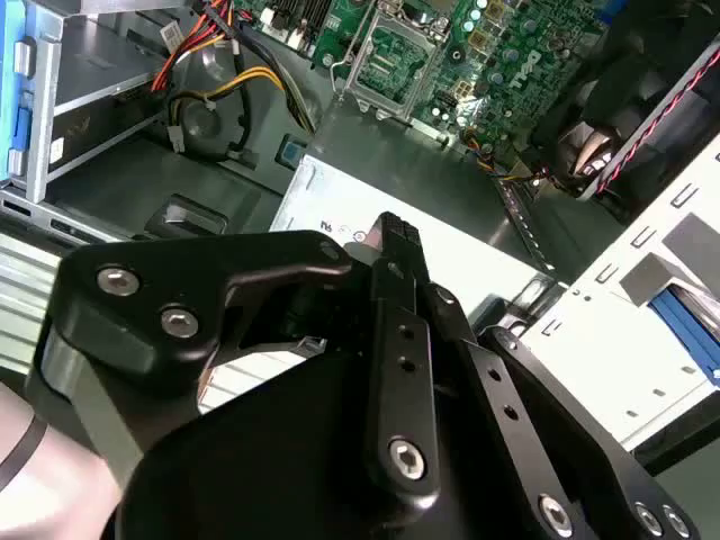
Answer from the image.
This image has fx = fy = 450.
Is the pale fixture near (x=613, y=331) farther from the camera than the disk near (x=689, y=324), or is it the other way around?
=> The pale fixture
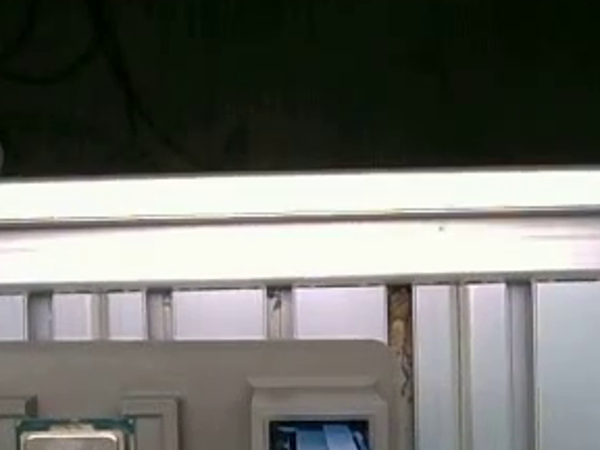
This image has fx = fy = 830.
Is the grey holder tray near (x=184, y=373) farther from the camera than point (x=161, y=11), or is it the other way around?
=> Point (x=161, y=11)
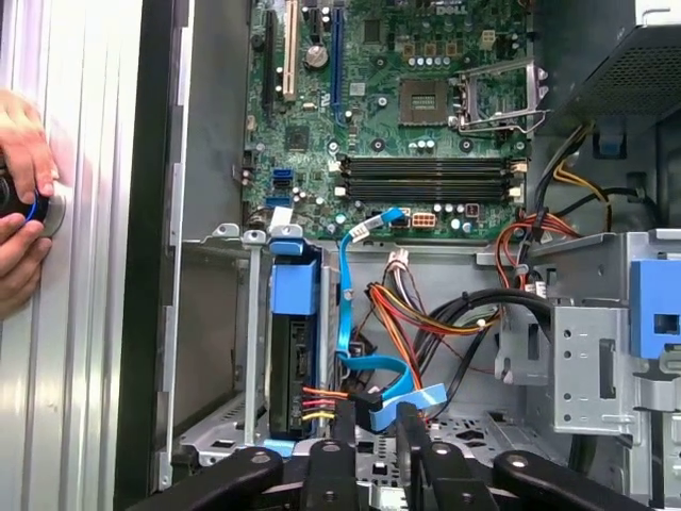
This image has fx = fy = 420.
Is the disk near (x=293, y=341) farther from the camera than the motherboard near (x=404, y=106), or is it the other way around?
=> The motherboard
